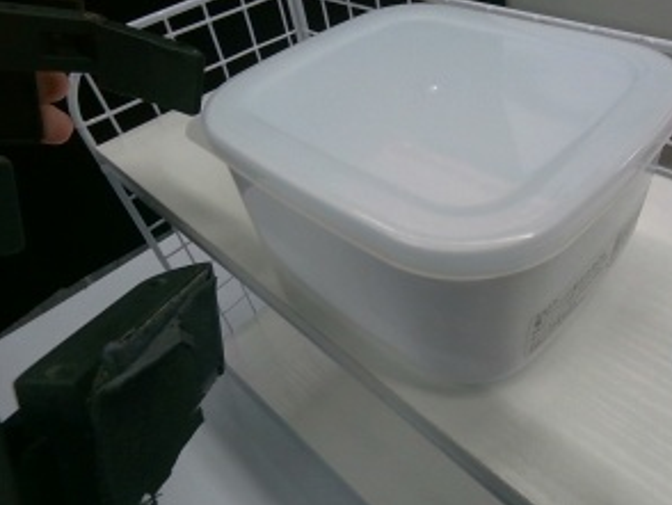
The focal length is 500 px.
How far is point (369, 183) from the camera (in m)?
0.117
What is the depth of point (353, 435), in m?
0.338
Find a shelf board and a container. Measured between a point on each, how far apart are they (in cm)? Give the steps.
Shelf board: pixel (629, 426), depth ≈ 13.5 cm
Container: pixel (437, 174), depth ≈ 11.9 cm
Offset in the image plane ≈ 8.5 cm
Depth offset = 13.5 - 11.9 = 1.6 cm
Straight-line distance = sqrt(offset in the image plane^2 + depth offset^2) = sqrt(8.5^2 + 1.6^2) = 8.6 cm
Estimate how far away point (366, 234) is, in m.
0.109
